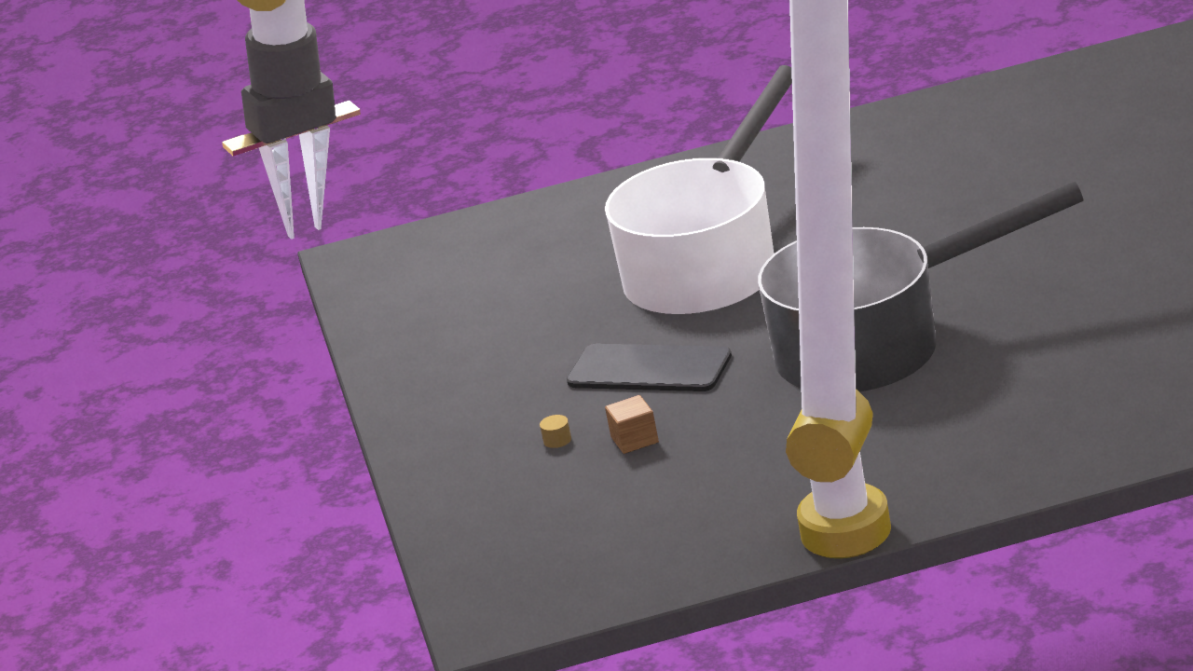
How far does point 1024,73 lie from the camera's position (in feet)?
13.057

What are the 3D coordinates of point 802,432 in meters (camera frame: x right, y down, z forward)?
(0.186, 0.088, 3.128)

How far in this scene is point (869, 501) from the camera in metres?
3.195

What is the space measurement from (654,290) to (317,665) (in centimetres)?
116.0

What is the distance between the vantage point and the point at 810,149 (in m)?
2.982

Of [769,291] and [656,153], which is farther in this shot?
[656,153]

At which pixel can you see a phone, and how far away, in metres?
[650,367], 3.530 metres

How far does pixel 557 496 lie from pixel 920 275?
16.57 inches

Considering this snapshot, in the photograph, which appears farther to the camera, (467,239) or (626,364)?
(467,239)

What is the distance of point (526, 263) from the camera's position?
379.0 cm

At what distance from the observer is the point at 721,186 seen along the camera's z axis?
3728mm

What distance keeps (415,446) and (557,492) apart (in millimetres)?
194

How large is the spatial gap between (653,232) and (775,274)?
0.270m

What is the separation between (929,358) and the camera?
3.466m

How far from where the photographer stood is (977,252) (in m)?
3.637

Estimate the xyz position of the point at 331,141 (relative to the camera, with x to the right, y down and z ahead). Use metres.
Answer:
(-0.457, -0.335, 5.977)

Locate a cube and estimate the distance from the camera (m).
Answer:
(631, 424), 3.396 m

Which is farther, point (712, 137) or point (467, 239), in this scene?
point (712, 137)

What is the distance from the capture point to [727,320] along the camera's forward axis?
3604 millimetres
